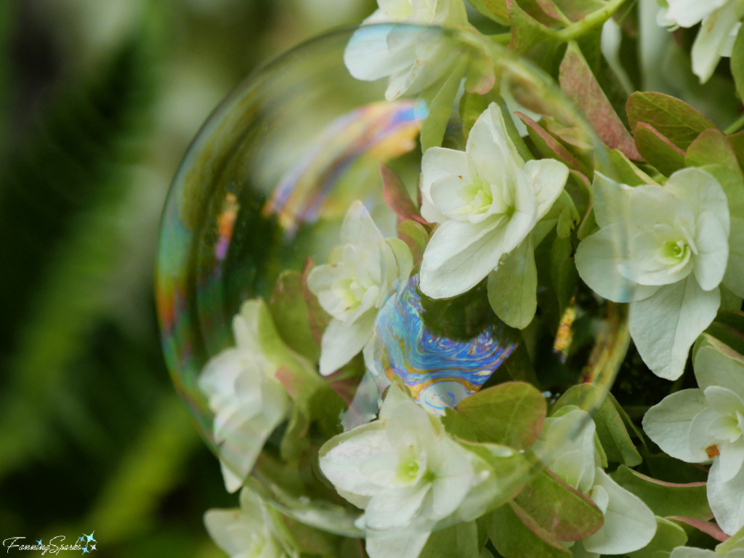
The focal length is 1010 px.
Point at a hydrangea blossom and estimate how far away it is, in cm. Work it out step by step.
Pixel: (483, 206)
Edge pixels: (440, 298), (503, 117)
Apparent size = √((503 - 440)² + (298 - 117)²) = 192 px
Real size ≈ 3.5 cm
Distance from the camera = focal length × real size / apparent size = 1010 × 3.5 / 192 = 18.4 cm
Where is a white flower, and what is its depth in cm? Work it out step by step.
Pixel: (660, 260)
Edge pixels: (656, 186), (668, 378)
Apparent size = √((668 - 656)² + (378 - 186)²) = 192 px
Real size ≈ 3.5 cm
Distance from the camera = focal length × real size / apparent size = 1010 × 3.5 / 192 = 18.4 cm
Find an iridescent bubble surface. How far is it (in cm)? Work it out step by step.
Pixel: (293, 229)
Edge pixels: (216, 464), (506, 51)
Apparent size = √((506 - 216)² + (464 - 51)²) = 505 px
Real size ≈ 10.4 cm
Distance from the camera = focal length × real size / apparent size = 1010 × 10.4 / 505 = 20.8 cm
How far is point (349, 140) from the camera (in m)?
0.211
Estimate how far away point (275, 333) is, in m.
0.211
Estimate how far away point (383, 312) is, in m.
0.193
